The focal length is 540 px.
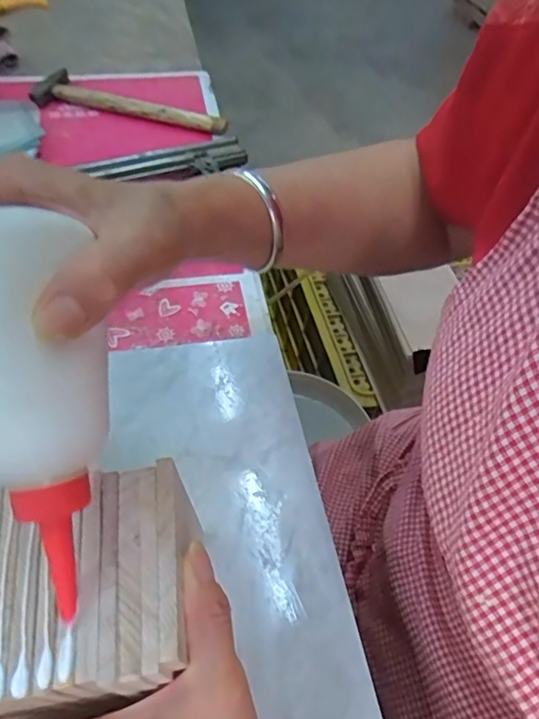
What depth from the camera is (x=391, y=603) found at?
37.1 cm

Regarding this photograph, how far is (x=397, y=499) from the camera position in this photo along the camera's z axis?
0.411 m

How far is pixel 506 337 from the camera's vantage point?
8.47 inches

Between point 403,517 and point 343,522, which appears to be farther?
point 343,522

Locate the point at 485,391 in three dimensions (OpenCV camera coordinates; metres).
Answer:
(0.089, 0.013, 0.220)

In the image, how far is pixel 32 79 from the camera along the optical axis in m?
0.737

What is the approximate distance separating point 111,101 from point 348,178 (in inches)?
18.93

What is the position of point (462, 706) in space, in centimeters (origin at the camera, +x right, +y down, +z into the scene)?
(11.6, 20.8, 31.7)

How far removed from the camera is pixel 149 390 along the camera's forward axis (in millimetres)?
414

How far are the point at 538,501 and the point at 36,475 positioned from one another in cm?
18.7

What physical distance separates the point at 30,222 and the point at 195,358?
246mm

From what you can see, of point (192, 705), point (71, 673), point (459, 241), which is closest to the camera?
point (71, 673)

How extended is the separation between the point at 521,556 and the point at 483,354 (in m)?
0.081

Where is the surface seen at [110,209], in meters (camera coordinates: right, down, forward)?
(-0.066, -0.063, 0.226)

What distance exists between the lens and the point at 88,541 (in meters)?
0.234

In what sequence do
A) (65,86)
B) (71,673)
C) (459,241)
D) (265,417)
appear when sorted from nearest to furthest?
(71,673) → (459,241) → (265,417) → (65,86)

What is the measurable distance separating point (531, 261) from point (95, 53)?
0.772m

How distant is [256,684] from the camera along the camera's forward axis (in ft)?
0.989

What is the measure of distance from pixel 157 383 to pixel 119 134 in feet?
1.316

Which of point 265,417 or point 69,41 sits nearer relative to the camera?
point 265,417

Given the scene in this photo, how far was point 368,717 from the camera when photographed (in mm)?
293

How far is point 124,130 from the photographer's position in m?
0.672

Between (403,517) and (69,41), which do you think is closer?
(403,517)
